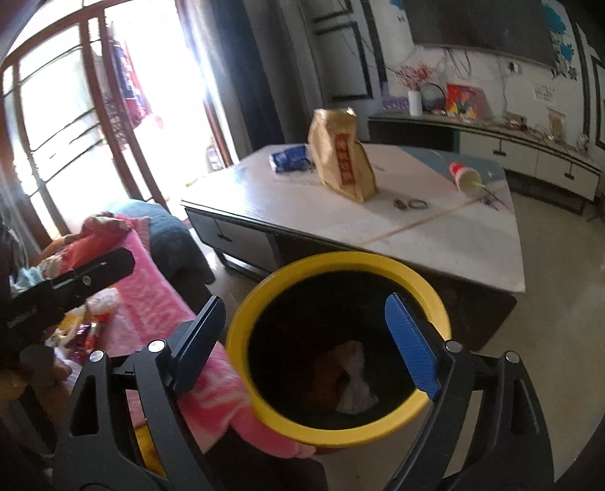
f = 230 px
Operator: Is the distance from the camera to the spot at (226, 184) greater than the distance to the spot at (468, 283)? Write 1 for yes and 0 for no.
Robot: 1
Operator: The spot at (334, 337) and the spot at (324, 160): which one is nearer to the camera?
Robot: the spot at (334, 337)
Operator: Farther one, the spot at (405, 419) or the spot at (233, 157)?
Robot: the spot at (233, 157)
